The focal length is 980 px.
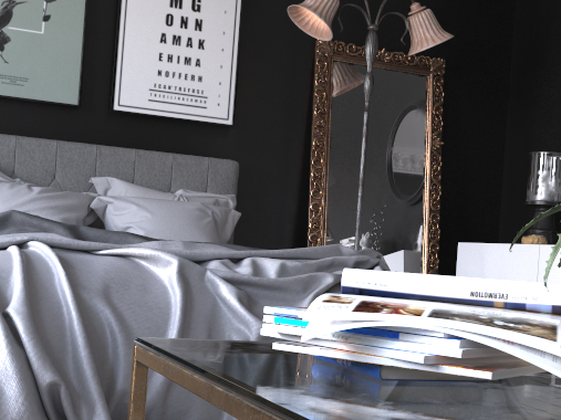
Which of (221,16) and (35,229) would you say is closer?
(35,229)

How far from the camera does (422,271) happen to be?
22.1ft

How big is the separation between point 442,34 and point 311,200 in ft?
4.48

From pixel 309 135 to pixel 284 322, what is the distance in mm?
5344

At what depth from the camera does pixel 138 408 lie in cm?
162

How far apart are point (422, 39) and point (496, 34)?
49.7 inches

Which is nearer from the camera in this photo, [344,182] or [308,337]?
[308,337]

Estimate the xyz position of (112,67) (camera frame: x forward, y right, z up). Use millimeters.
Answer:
(6199, -1030, 873)

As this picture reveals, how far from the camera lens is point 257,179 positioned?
6.51 m

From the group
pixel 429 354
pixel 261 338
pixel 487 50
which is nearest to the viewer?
pixel 429 354

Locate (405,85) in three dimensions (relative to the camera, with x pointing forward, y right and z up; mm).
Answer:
(6851, 875, 870)

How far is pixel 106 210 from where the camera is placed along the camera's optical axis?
18.6 feet

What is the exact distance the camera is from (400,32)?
6889 millimetres

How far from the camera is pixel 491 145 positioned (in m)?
7.14

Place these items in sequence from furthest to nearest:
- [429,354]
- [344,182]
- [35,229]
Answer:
[344,182] > [35,229] > [429,354]

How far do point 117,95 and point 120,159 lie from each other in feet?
1.37

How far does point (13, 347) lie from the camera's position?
311 centimetres

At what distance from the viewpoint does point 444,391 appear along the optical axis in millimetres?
1185

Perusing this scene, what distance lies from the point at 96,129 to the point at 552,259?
5283mm

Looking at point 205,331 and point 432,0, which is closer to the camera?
point 205,331

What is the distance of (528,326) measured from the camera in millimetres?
1185

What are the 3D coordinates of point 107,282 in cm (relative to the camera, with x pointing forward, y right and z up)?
(349, -60, -26)

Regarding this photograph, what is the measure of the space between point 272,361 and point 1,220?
111 inches
